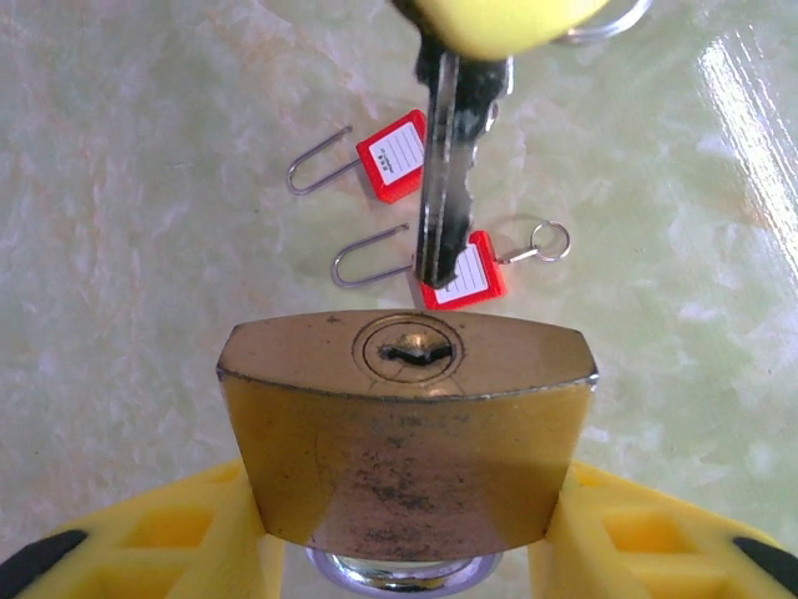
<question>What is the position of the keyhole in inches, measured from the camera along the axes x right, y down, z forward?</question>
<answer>(0.0, 0.3, 2.5)</answer>
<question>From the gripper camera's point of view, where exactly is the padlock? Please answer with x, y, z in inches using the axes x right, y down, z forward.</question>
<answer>(0.0, 0.7, 2.4)</answer>
